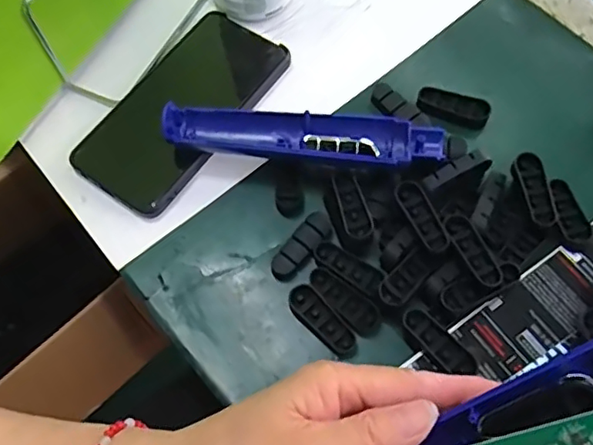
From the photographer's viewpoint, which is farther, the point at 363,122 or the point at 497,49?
the point at 497,49

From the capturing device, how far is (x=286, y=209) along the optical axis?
0.368 metres

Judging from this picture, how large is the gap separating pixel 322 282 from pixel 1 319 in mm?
936

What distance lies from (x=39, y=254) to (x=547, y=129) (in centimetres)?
93.5

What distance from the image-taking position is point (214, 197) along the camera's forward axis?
381 mm

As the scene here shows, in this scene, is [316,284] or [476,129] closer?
[316,284]

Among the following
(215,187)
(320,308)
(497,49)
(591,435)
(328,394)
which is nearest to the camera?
(591,435)

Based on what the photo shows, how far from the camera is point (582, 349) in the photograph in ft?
0.733

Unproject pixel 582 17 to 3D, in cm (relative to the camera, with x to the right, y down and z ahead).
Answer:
(21.0, -15.1, 43.0)

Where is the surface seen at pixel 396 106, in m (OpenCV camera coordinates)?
(0.067, -0.078, 0.392)

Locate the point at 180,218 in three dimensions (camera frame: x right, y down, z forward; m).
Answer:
(-0.075, -0.002, 0.374)

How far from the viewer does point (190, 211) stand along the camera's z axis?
14.77 inches

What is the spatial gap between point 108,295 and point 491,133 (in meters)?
0.630

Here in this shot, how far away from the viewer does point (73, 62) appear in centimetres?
41.2

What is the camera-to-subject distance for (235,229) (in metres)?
0.373

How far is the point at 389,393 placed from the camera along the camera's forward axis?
249 millimetres

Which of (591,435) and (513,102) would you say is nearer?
(591,435)

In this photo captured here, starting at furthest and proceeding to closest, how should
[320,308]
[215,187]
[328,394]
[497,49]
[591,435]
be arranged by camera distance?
[497,49], [215,187], [320,308], [328,394], [591,435]

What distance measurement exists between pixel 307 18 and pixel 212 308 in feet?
0.764

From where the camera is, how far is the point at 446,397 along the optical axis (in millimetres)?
246

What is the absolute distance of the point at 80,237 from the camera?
1.084 metres

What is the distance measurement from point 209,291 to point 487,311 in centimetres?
16.6

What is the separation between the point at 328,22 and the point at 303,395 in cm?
29.5
